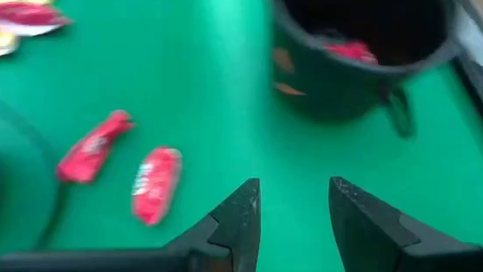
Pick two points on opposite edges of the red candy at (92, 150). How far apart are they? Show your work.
True span ≈ 9.1 cm
Edge pixels: (68, 180), (124, 111)
Apparent span = √((124 - 68)² + (180 - 111)²) = 89 px
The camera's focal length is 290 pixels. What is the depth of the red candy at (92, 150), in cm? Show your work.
Depth = focal length · true span / apparent span = 290 · 9.1 / 89 = 29.7 cm
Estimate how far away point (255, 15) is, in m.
0.40
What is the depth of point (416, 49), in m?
0.30
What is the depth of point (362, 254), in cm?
7.8
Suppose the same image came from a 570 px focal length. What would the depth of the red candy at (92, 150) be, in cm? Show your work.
Depth = focal length · true span / apparent span = 570 · 9.1 / 89 = 58.3 cm
